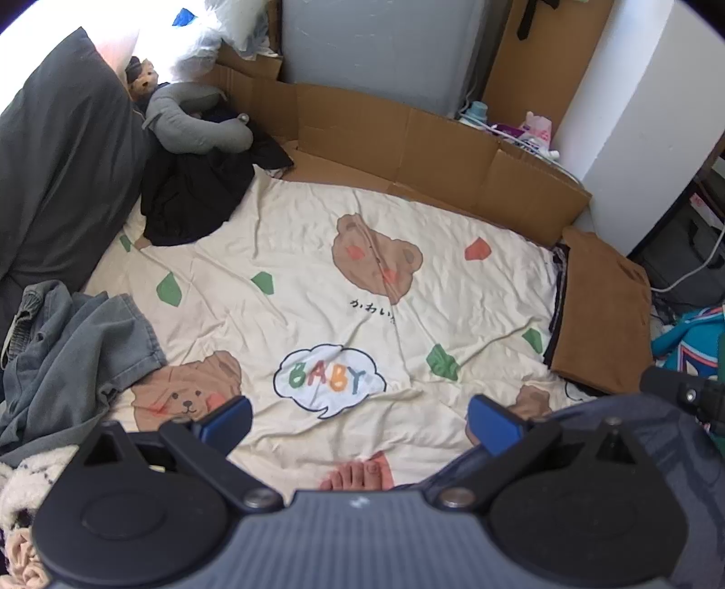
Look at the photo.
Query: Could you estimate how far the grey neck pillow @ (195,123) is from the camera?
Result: Roughly 22.3 in
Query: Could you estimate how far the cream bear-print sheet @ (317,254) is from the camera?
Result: Roughly 25.2 in
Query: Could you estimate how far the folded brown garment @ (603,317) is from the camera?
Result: Roughly 20.7 in
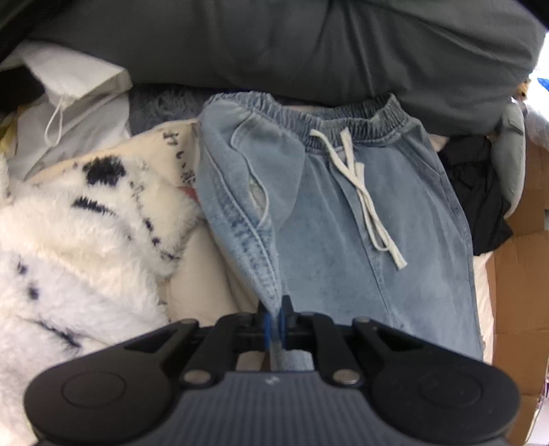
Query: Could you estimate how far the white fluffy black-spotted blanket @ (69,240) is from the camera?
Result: Roughly 4.9 in
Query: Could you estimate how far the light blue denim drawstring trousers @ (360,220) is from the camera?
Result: Roughly 11.7 in
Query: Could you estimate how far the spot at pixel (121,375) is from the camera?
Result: Roughly 2.0 in
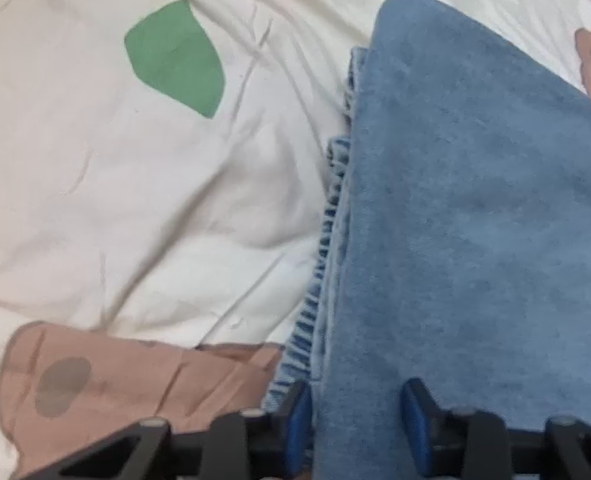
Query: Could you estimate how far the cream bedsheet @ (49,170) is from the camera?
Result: Roughly 7.5 in
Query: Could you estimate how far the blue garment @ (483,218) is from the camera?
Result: Roughly 7.0 in
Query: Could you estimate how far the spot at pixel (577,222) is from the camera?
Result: Roughly 7.9 in
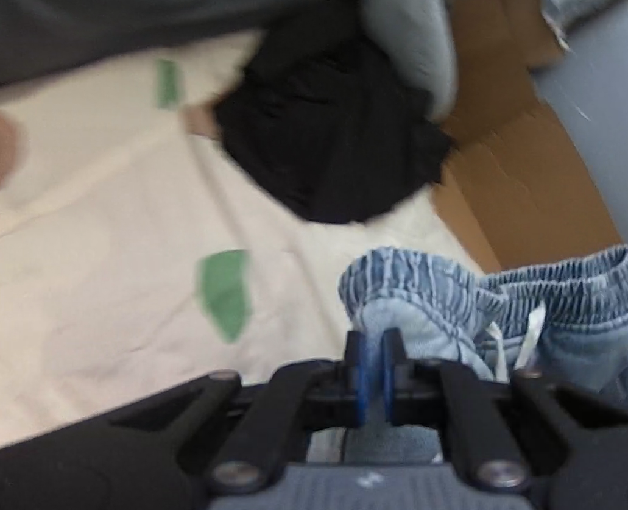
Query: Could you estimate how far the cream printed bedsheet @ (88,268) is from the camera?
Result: Roughly 11.5 in
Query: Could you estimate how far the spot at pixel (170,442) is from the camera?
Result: Roughly 2.7 in
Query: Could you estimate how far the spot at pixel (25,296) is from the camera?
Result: Roughly 10.2 in
